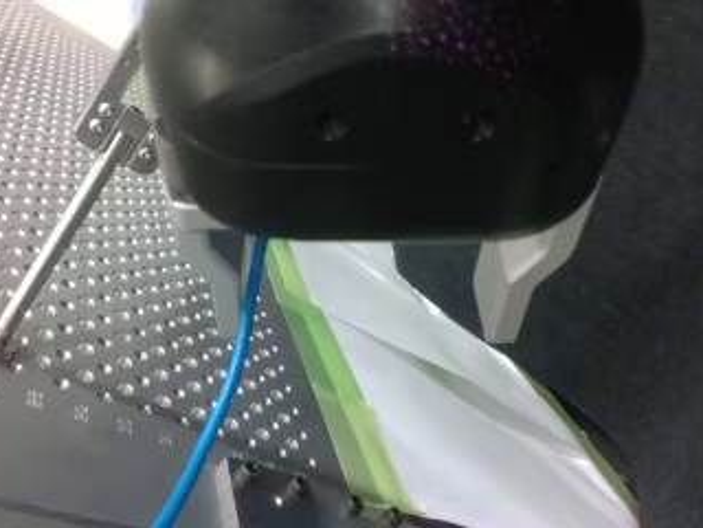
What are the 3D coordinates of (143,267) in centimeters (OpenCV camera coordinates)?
(-13.2, 0.2, 41.8)

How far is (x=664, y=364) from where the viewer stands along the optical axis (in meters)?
0.755

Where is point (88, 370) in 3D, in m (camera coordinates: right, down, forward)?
(-0.122, 0.049, 0.303)

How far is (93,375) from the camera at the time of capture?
0.303 metres

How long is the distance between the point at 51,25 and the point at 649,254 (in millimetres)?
735

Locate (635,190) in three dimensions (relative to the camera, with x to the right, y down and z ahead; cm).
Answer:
(34.1, -8.8, 82.5)

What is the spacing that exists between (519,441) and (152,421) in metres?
0.414

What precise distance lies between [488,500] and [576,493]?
18.0 centimetres

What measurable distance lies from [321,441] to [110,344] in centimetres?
13.4

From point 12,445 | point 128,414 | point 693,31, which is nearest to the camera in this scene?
point 12,445

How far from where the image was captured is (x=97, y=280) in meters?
0.370

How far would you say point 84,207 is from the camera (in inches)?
10.11

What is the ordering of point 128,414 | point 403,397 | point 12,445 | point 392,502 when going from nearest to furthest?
point 12,445
point 128,414
point 392,502
point 403,397

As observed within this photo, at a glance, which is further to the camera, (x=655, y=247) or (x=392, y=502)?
(x=655, y=247)

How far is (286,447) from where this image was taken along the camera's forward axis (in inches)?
14.04

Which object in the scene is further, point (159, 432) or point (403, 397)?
point (403, 397)

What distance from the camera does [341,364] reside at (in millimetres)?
491

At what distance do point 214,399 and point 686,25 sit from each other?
28.35 inches

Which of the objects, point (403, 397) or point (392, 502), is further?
point (403, 397)

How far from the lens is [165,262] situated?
44.2 cm

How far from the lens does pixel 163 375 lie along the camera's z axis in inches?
13.40

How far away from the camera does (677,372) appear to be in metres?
0.732

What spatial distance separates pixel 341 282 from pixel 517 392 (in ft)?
0.833
